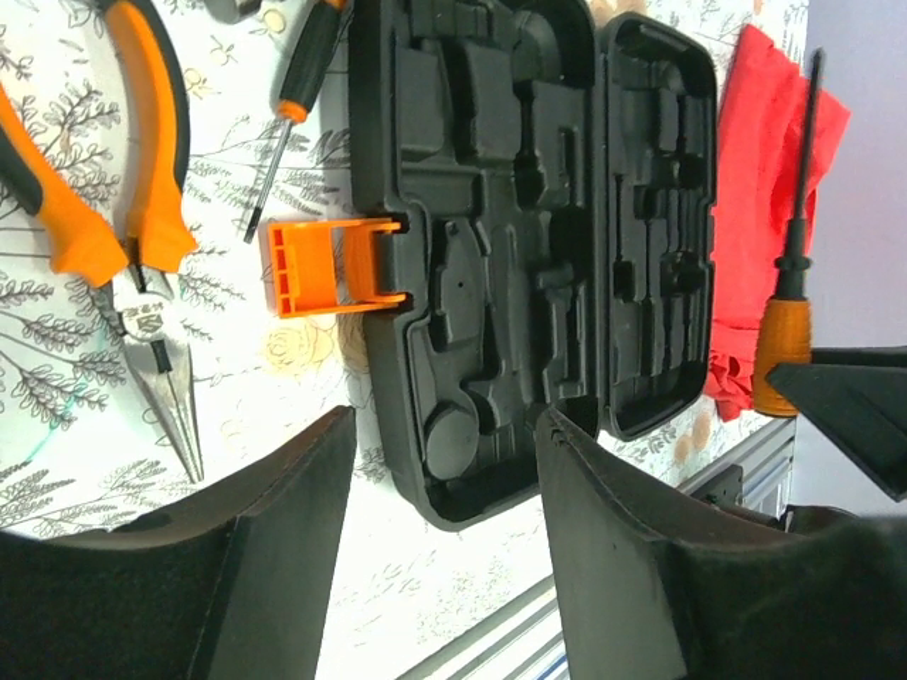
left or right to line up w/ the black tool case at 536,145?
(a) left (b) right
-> (b) right
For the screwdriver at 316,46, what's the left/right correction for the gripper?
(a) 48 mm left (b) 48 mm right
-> (a) 48 mm left
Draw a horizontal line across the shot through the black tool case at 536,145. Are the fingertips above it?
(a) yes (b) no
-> (b) no
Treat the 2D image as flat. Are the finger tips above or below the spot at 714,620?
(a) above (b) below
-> (a) above
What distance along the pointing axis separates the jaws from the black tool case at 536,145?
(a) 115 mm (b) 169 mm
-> (b) 169 mm
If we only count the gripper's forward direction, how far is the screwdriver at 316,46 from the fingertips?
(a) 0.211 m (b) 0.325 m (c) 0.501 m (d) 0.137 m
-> (d) 0.137 m
